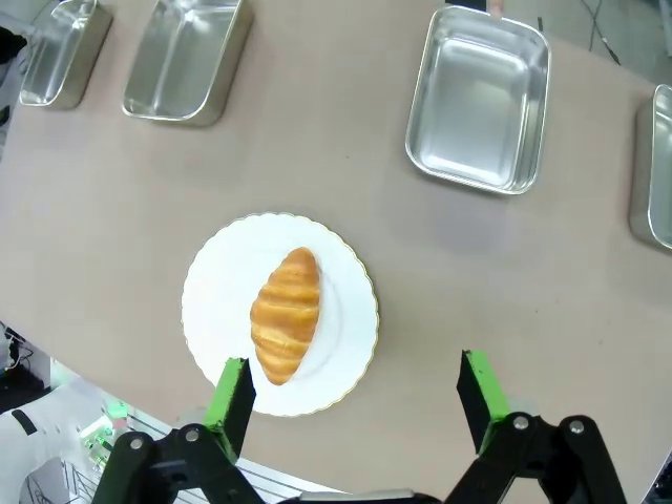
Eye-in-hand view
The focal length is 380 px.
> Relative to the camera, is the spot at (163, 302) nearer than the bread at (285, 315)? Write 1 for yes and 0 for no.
0
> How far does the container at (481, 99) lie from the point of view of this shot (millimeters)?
363 mm from the camera.
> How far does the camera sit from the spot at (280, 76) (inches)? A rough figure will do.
I'd estimate 16 in.
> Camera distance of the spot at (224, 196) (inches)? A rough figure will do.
Looks like 16 in.
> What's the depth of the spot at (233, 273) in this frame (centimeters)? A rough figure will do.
That's 40 cm.
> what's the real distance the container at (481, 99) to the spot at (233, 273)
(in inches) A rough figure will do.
~13 in
